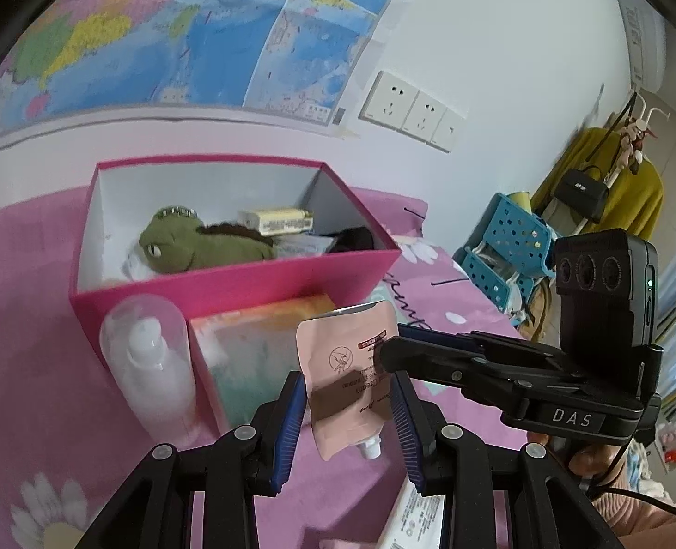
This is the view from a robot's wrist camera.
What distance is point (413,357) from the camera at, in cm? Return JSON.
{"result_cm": 12}
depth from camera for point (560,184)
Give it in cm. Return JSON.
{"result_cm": 82}
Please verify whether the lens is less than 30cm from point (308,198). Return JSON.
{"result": false}
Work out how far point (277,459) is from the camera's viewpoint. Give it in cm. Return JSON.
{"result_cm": 7}
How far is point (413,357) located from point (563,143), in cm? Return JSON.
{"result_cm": 118}
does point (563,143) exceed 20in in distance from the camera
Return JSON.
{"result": true}
